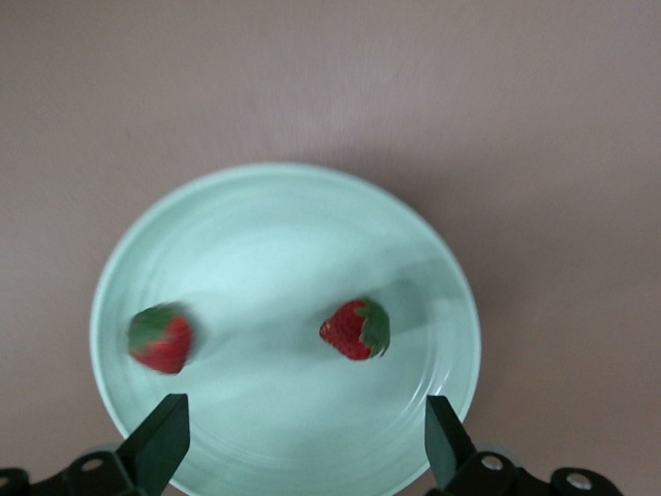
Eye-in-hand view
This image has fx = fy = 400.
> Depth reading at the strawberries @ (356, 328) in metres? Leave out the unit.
0.197
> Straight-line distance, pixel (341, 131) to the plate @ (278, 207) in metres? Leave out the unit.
0.050
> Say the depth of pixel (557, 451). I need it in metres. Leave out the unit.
0.243
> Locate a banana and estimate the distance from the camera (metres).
Banana not visible.
